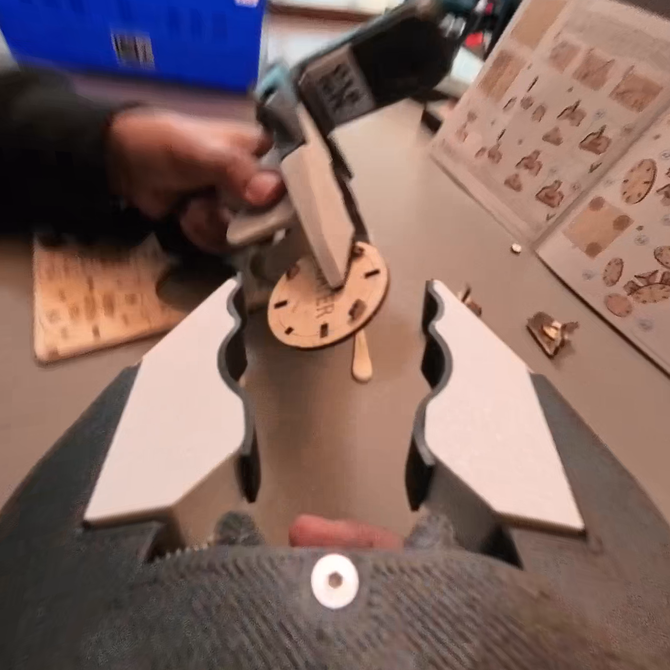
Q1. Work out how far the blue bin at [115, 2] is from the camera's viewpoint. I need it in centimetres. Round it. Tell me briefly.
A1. The z-distance from the camera to the blue bin at [115, 2] is 37 cm.

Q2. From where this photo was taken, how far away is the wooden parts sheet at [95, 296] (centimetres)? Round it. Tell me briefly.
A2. The estimated depth of the wooden parts sheet at [95, 296] from the camera is 23 cm.

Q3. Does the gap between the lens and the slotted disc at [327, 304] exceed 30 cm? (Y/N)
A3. N.

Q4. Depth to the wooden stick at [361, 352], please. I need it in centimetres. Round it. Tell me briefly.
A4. The wooden stick at [361, 352] sits 24 cm from the camera.

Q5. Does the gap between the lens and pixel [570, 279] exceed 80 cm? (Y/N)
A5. N.

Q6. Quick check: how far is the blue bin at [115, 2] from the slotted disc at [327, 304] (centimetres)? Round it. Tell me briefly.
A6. The distance from the blue bin at [115, 2] to the slotted disc at [327, 304] is 45 cm.

